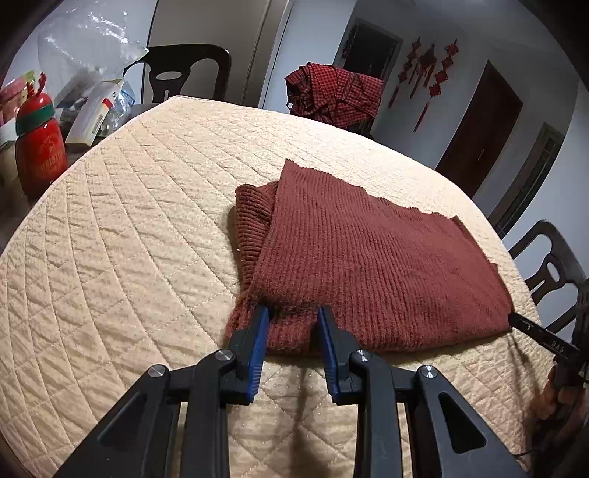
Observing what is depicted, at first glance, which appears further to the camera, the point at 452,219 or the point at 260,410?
the point at 452,219

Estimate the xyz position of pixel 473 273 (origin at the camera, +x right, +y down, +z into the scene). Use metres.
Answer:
(0.219, 0.027, 0.204)

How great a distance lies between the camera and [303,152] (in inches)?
13.10

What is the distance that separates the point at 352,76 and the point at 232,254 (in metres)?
1.080

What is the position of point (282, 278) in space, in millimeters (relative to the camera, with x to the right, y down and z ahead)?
(-5, 16, 132)

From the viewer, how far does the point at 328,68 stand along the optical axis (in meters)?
0.772

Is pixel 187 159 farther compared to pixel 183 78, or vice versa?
pixel 183 78

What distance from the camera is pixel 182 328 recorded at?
115mm

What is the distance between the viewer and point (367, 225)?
0.198 m

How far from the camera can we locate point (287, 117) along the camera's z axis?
0.463m

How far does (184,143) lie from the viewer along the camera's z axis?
0.265 metres

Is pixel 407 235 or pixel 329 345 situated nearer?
pixel 329 345

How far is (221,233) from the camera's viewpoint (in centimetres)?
17.3

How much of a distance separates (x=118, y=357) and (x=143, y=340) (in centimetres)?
2.0

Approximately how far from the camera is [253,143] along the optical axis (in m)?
0.309

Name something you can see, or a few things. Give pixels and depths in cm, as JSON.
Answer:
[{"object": "counter", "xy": [110, 239], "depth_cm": 13.6}, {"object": "sweater", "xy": [368, 265], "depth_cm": 16.0}]

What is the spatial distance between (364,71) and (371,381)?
3.605 meters

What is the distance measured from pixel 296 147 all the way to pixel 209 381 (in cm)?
34.8
